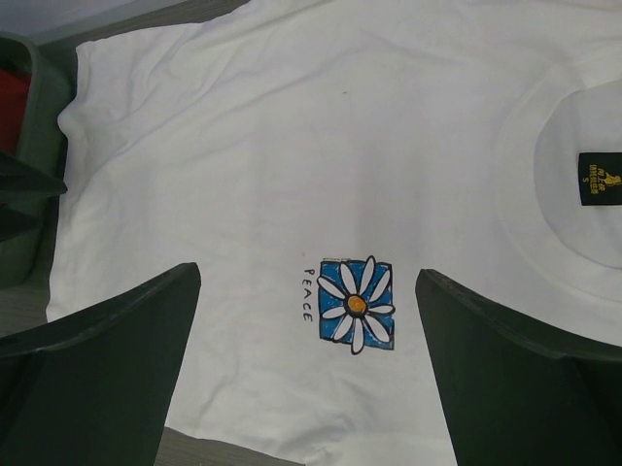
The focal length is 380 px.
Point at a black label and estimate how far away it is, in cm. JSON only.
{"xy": [599, 167], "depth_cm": 27.8}
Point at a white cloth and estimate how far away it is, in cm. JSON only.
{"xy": [268, 140], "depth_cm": 39.0}
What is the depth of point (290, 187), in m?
0.376
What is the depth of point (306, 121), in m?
0.376
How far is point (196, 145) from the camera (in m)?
0.424
